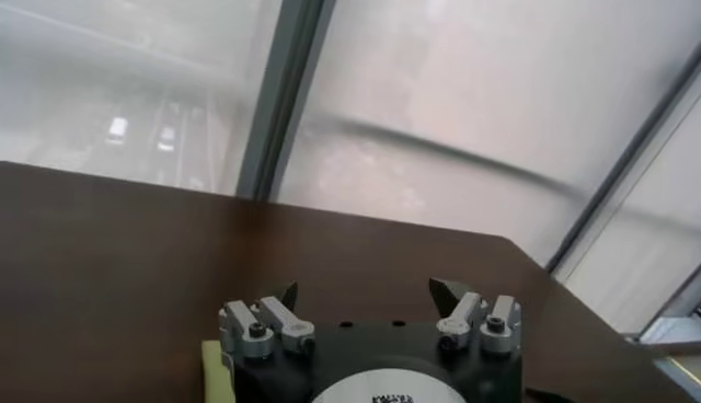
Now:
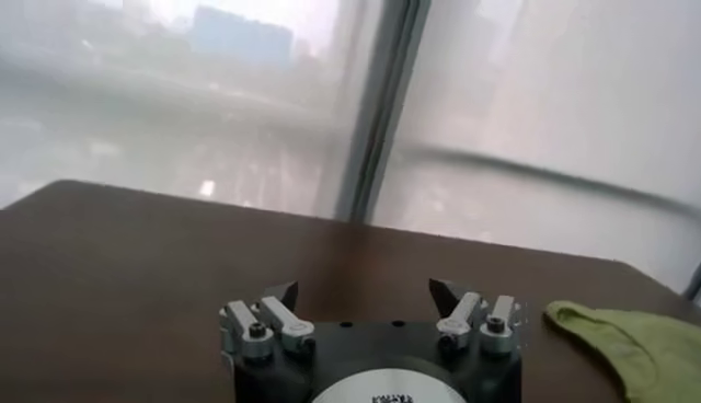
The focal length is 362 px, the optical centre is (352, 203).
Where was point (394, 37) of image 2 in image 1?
out of view
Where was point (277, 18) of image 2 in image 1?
out of view
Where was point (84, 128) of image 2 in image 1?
out of view
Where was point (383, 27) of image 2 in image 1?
out of view
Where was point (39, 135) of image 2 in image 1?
out of view
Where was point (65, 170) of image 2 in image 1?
out of view
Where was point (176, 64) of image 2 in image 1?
out of view
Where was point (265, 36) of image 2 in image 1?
out of view
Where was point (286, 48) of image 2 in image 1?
out of view
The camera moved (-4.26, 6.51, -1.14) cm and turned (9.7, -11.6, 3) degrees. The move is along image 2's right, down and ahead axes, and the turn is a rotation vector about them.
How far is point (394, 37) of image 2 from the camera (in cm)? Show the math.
Same point in image 1: out of view, so can't triangulate
Estimated depth ≈ 63.9 cm
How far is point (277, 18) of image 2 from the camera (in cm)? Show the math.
Same point in image 1: out of view, so can't triangulate
Estimated depth ≈ 61.3 cm
